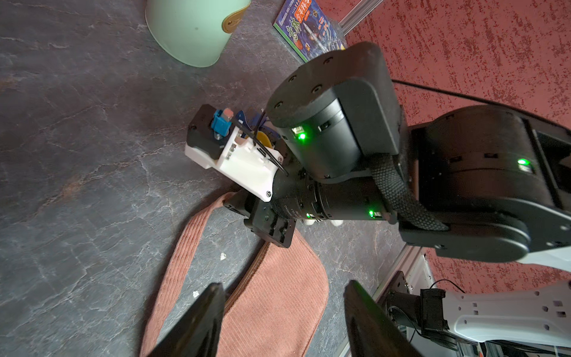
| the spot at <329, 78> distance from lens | 4.3 inches |
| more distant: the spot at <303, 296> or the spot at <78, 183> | the spot at <303, 296> |
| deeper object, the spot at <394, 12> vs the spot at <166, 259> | the spot at <394, 12> |
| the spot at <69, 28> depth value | 8.5 inches |
